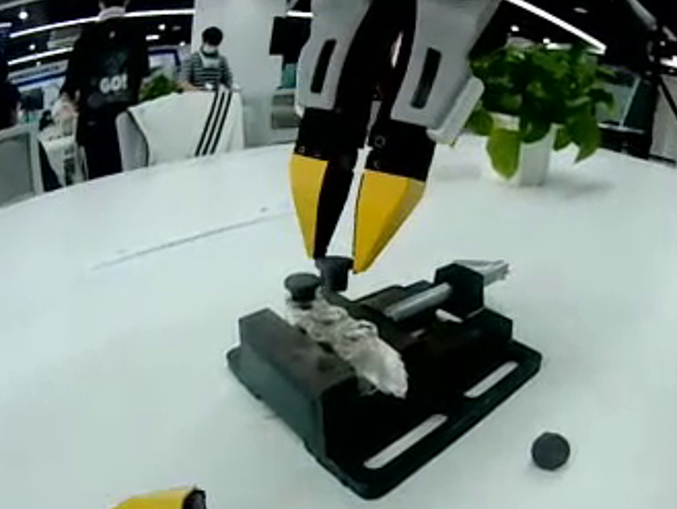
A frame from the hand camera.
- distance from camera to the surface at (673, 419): 18 centimeters
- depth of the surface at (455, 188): 71 centimeters
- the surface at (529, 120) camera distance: 68 centimeters
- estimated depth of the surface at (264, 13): 458 centimeters
